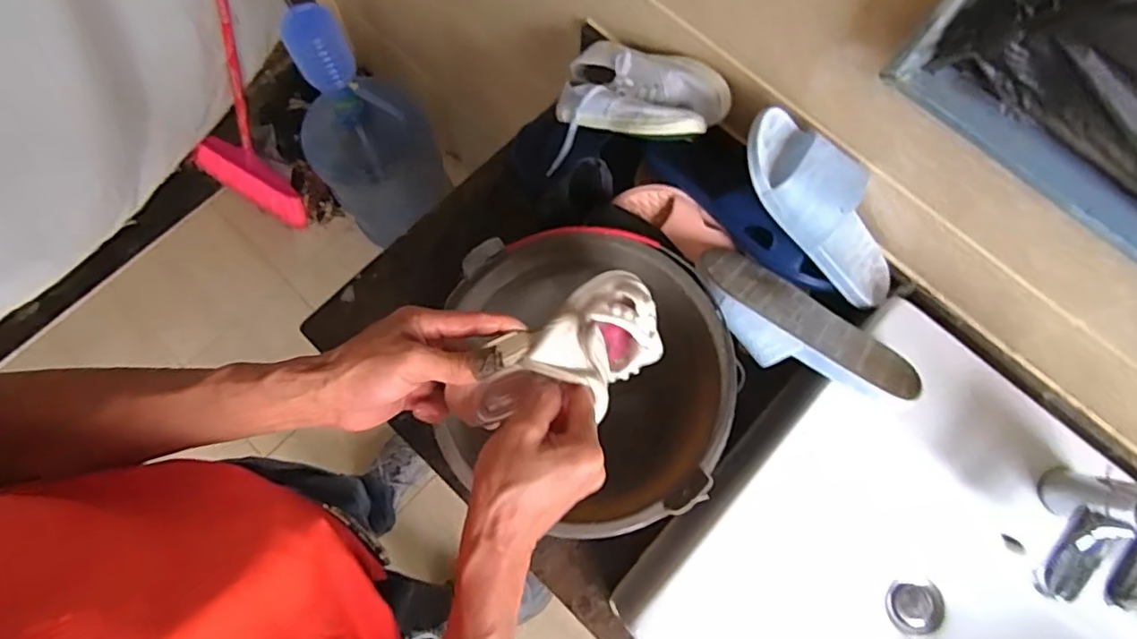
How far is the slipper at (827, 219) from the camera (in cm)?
61.4
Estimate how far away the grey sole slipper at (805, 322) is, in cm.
62.0
